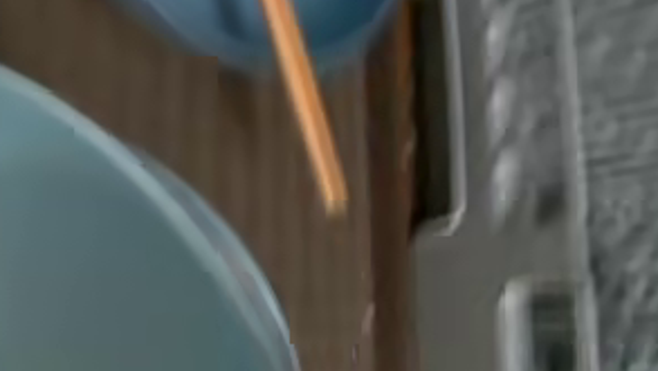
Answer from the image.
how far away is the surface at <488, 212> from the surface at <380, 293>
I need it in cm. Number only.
7
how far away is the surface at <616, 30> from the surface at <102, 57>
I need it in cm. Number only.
44
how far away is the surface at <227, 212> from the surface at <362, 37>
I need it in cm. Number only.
10
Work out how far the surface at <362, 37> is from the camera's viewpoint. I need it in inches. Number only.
13
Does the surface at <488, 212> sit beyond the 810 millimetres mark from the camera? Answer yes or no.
no
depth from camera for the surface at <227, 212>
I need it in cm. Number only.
33
